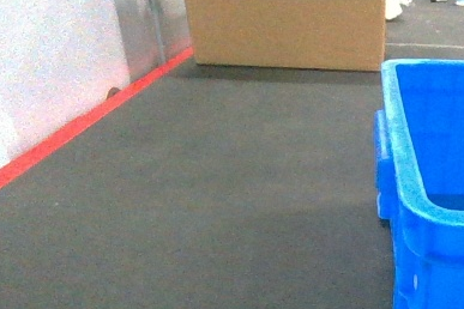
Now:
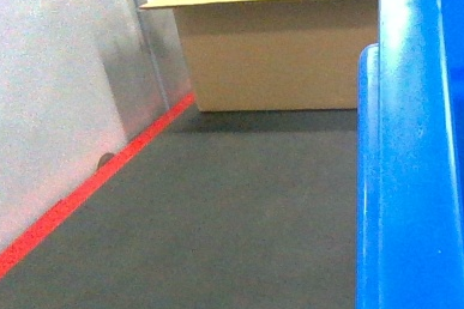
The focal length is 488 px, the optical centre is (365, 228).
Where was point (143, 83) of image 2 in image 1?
[145, 34]
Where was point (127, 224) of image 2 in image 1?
[147, 133]
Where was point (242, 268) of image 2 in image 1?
[253, 161]
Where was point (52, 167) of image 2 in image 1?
[71, 88]
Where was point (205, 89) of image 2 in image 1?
[205, 42]
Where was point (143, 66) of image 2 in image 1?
[146, 19]
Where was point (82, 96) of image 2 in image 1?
[97, 32]
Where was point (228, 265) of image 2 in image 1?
[241, 159]
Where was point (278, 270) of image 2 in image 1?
[284, 163]
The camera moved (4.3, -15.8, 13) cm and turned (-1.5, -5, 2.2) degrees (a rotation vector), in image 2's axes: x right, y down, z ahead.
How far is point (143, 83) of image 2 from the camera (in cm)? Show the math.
Match in image 1: (145, 34)
Lens distortion: small
With the camera's turn undone = (145, 34) rotated by (1.5, 5, -2.2) degrees = (185, 34)
Parallax in y = 34 - 83 = -49 px
Pixels from centre = 34 - 228 = -194 px
Depth = (focal length * move down - pixels from centre * move ahead) / parallax = (488 * (-15.8) - (-194) * 13) / (-49) = (-7710.4 - (-2522)) / (-49) = -5188.4 / (-49) = 105.9 cm
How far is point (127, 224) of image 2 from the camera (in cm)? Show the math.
Match in image 1: (147, 133)
Lens distortion: small
With the camera's turn undone = (147, 133) rotated by (1.5, 5, -2.2) degrees = (192, 131)
Parallax in y = 131 - 224 = -93 px
Pixels from centre = 131 - 228 = -97 px
Depth = (focal length * move down - pixels from centre * move ahead) / parallax = (488 * (-15.8) - (-97) * 13) / (-93) = (-7710.4 - (-1261)) / (-93) = -6449.4 / (-93) = 69.3 cm
